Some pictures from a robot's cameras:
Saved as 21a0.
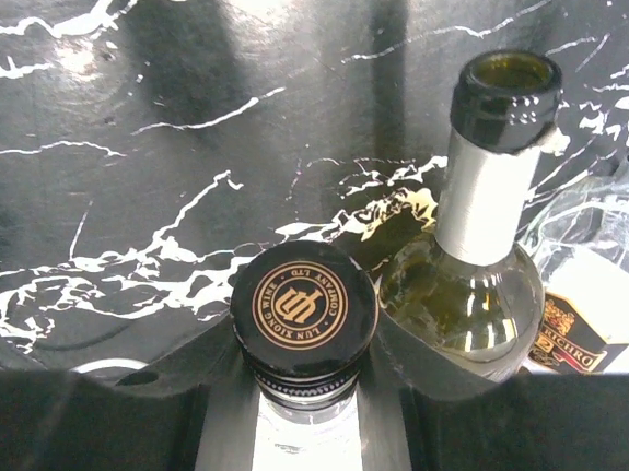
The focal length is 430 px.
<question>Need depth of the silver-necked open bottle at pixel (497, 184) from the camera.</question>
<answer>13.6 cm.</answer>
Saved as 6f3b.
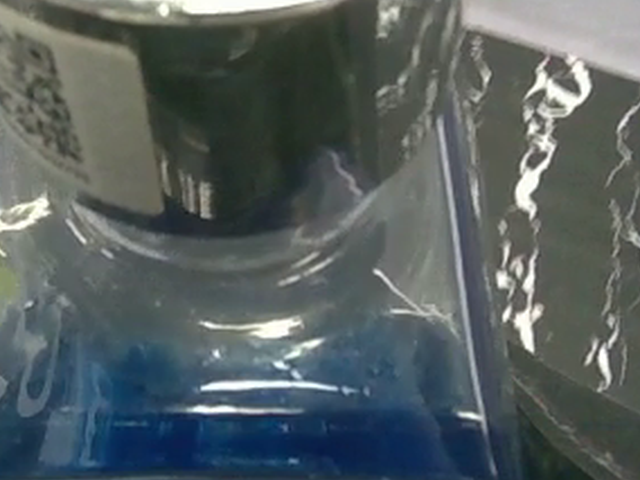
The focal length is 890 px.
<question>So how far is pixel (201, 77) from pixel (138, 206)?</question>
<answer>1.6 cm.</answer>
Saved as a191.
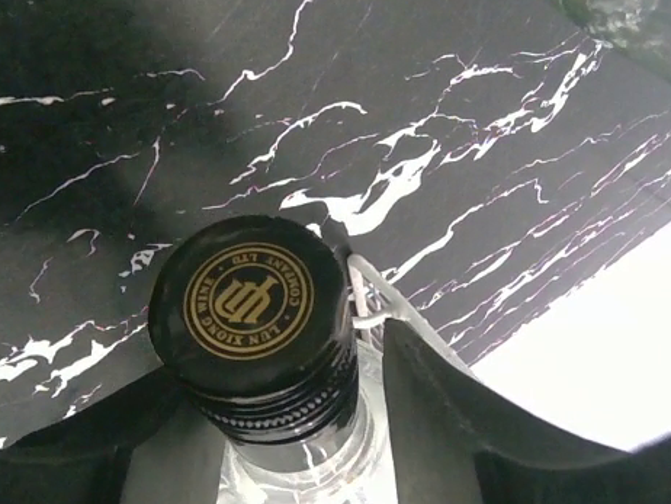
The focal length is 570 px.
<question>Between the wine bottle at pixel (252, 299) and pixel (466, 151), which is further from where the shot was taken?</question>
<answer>Pixel (466, 151).</answer>
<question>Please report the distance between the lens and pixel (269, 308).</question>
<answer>9.3 cm.</answer>
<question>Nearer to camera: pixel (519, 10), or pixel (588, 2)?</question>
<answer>Pixel (588, 2).</answer>
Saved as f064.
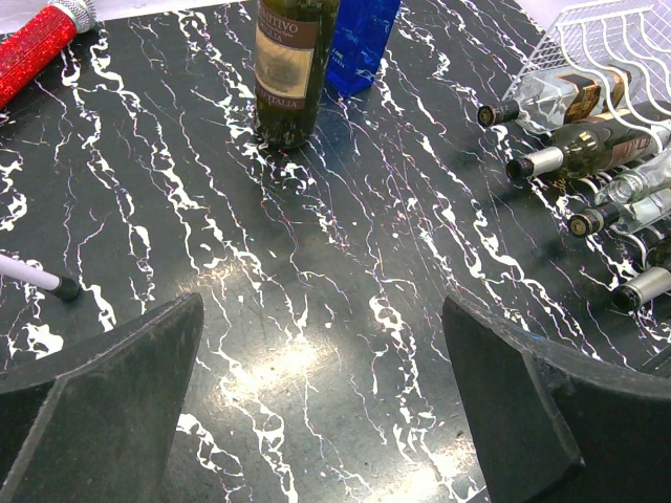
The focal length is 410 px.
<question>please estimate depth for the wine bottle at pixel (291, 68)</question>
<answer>39.3 cm.</answer>
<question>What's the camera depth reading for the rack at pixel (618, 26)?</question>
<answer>55.5 cm.</answer>
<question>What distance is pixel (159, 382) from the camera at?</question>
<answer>11.2 cm.</answer>
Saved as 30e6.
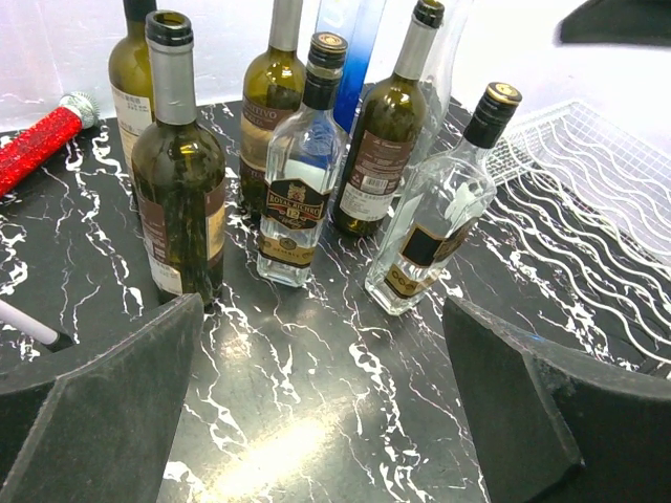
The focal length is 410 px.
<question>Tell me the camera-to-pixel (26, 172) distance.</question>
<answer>51.5 cm.</answer>
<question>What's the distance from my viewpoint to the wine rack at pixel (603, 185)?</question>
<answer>71.0 cm.</answer>
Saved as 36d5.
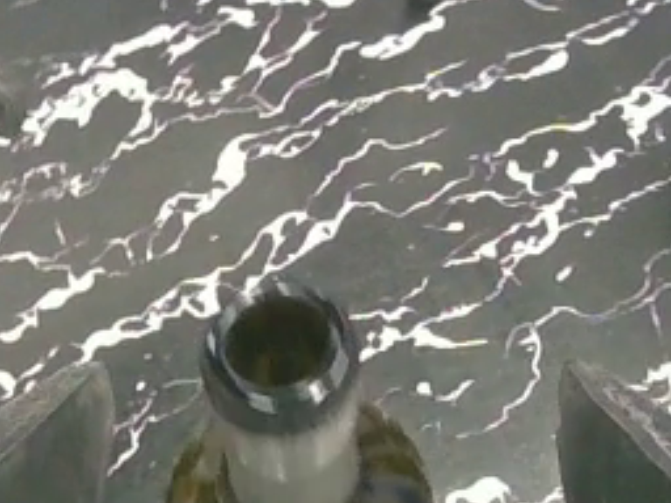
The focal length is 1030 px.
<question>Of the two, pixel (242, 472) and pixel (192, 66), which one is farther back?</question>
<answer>Pixel (192, 66).</answer>
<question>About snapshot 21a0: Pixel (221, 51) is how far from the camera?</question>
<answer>13.6 cm.</answer>
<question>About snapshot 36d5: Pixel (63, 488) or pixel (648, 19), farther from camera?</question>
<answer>Pixel (648, 19).</answer>
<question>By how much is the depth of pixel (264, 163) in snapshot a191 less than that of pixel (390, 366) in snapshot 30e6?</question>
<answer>31.7 cm.</answer>
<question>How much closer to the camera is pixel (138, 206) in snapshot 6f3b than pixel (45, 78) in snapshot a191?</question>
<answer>2.8 cm.</answer>
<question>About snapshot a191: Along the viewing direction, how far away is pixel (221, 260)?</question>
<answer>9.7 cm.</answer>
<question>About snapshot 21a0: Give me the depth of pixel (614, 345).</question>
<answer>20.6 cm.</answer>
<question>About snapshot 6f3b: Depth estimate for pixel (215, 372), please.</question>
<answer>7.4 cm.</answer>
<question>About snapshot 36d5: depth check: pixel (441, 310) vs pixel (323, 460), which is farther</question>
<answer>Pixel (441, 310).</answer>
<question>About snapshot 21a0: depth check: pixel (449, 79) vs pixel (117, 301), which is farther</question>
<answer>Pixel (117, 301).</answer>
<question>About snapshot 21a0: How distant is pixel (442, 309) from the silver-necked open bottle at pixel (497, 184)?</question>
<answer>6.4 cm.</answer>
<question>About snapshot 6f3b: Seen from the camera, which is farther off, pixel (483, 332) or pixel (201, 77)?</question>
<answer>Pixel (483, 332).</answer>
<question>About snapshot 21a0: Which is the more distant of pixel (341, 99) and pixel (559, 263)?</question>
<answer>Pixel (559, 263).</answer>
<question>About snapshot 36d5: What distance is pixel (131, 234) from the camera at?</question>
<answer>52.4 cm.</answer>
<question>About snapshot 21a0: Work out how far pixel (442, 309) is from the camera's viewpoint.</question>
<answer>17.9 cm.</answer>
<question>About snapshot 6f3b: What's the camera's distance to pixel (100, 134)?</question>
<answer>5.8 cm.</answer>
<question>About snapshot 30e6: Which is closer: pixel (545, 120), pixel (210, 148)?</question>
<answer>Pixel (210, 148).</answer>
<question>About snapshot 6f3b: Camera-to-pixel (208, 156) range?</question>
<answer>5.9 cm.</answer>
